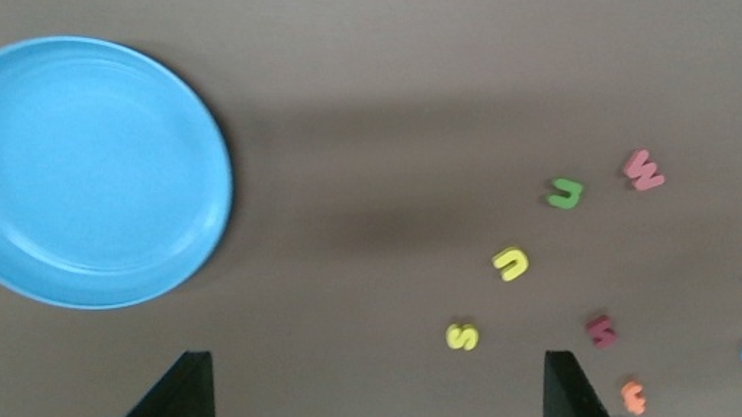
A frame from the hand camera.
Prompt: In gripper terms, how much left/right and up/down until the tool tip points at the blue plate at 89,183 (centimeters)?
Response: 23 left and 2 up

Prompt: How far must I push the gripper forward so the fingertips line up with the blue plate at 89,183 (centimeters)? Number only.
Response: 25

